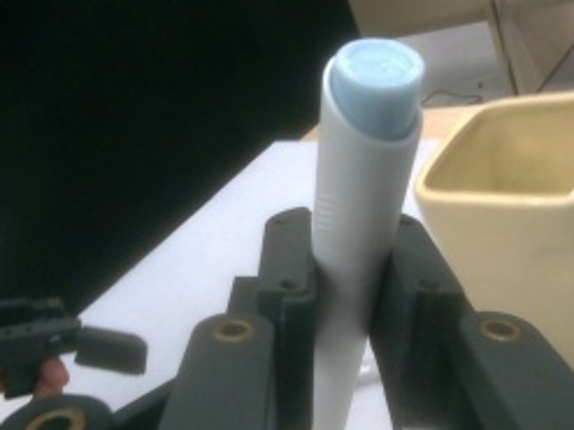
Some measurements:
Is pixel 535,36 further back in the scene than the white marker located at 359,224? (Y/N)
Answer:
Y
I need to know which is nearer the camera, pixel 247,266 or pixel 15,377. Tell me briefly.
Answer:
Of pixel 247,266 and pixel 15,377, nearest the camera position is pixel 15,377.
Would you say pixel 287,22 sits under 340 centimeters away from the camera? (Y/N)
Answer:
Y
